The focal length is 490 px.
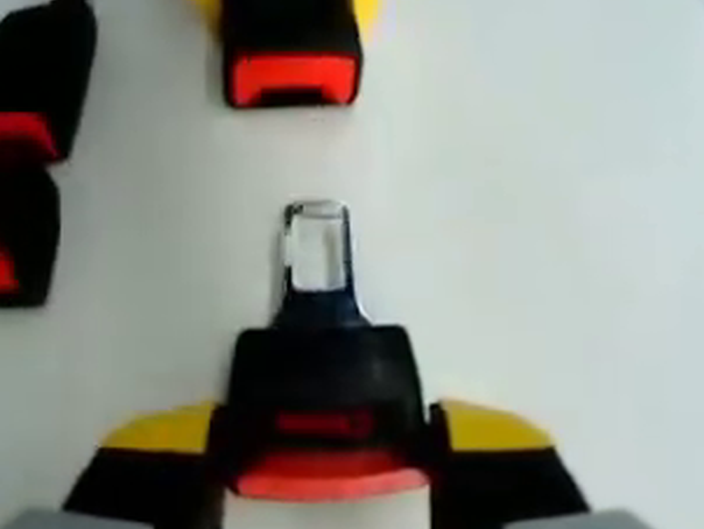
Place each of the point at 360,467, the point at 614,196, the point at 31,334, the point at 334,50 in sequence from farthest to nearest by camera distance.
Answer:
the point at 614,196, the point at 334,50, the point at 31,334, the point at 360,467

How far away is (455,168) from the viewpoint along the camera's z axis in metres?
0.176

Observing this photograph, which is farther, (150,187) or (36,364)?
(150,187)

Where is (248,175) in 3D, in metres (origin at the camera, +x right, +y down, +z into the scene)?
(-0.035, -0.030, 0.164)

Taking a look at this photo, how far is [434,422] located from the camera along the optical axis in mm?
108

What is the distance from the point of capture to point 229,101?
16.8 cm

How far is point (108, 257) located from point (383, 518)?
0.118m

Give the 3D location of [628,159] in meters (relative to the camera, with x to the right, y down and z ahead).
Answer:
(0.124, -0.042, 0.191)

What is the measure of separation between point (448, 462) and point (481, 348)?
0.232 feet

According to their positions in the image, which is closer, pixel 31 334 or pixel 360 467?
pixel 360 467

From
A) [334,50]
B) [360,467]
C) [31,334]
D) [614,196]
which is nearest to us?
[360,467]

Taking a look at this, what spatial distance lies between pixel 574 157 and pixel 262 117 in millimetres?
127

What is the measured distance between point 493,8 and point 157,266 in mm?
198

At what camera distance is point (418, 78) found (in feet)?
0.624

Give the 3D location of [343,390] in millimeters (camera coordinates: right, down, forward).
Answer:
(-2, 31, 120)

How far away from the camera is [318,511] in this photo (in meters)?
0.129

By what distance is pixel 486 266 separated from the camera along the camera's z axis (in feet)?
0.536

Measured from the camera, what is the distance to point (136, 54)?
0.177 metres

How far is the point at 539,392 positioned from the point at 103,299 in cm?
14.3

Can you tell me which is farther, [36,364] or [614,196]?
[614,196]

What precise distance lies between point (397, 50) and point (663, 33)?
7.36 inches

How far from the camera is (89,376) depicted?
0.133 m

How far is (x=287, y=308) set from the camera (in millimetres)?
142
